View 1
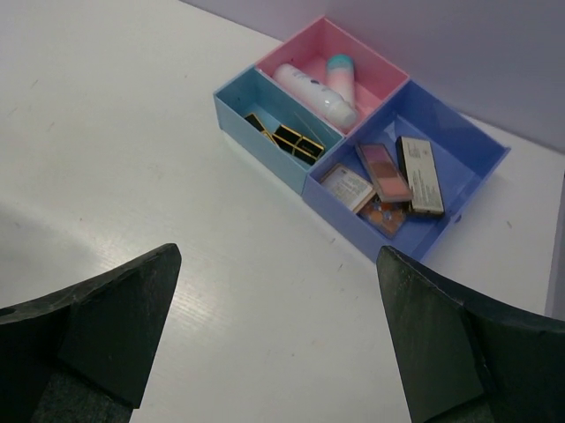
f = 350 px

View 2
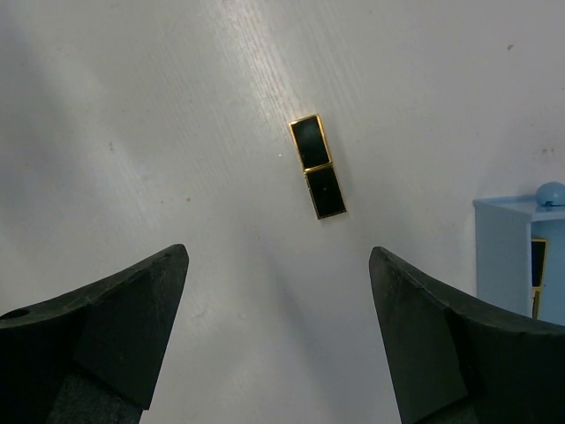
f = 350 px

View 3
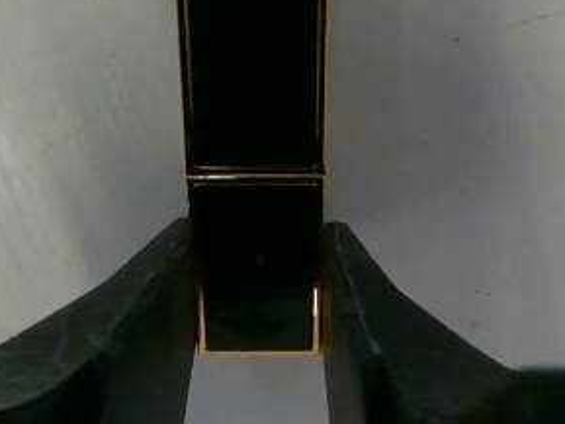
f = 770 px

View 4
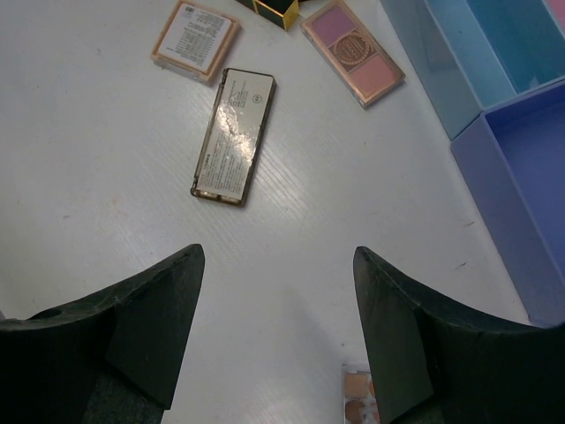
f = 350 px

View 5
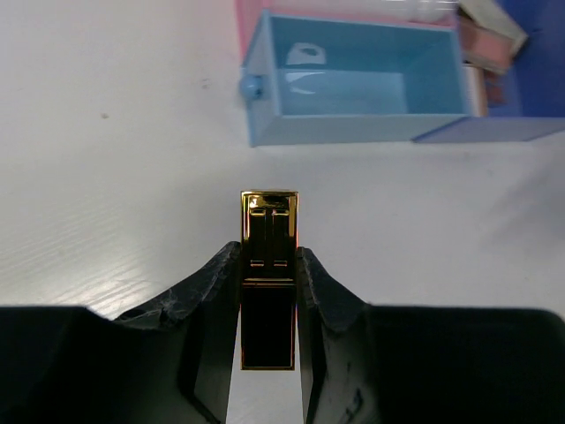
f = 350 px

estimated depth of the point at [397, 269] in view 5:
326 mm
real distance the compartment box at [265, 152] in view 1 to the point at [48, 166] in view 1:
302 mm
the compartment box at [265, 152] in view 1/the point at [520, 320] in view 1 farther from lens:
the compartment box at [265, 152] in view 1
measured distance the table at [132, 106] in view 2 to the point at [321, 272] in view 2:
204 mm
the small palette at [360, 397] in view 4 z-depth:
292 mm
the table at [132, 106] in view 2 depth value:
276 mm
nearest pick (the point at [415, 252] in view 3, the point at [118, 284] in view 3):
the point at [118, 284] in view 3
